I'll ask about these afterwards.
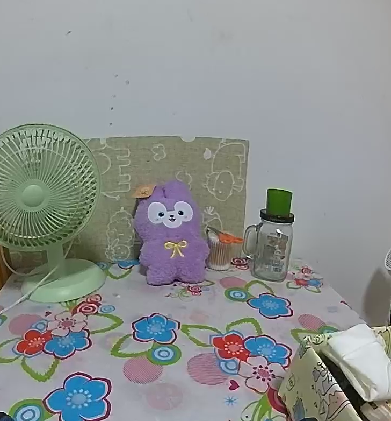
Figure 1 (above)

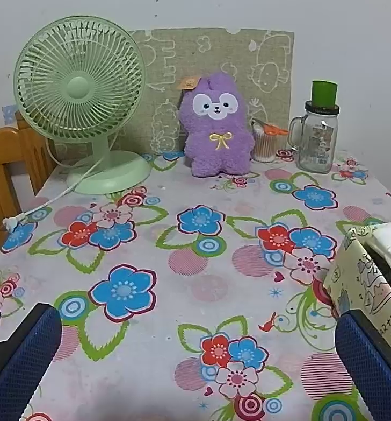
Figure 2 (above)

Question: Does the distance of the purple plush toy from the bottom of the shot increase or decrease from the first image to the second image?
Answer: increase

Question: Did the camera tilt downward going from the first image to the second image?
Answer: yes

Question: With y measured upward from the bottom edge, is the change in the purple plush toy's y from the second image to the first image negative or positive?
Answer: negative

